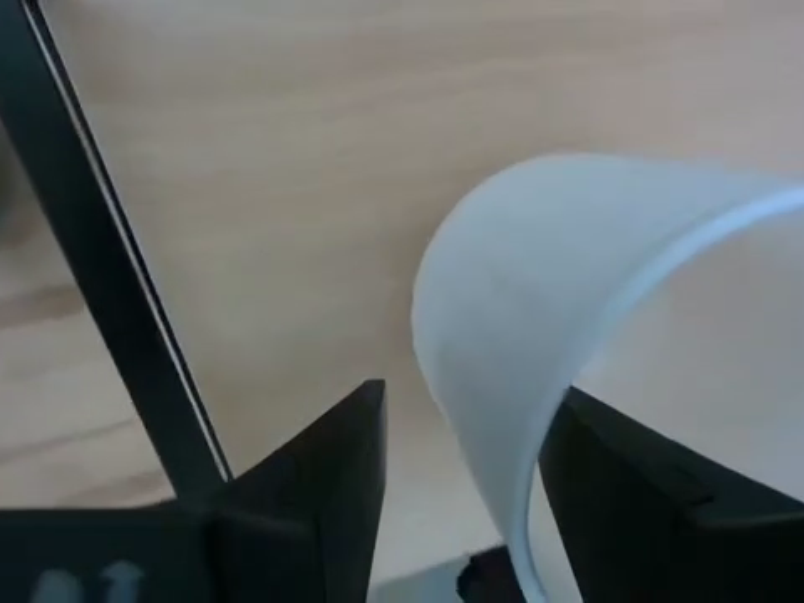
[request] Should the gripper head right in the camera's view if it wants to get sideways closer to the black bar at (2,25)?
[reply] No.
[request] In a selfie-style mirrored version of this photo, is the black bar on the left side?
[reply] No.
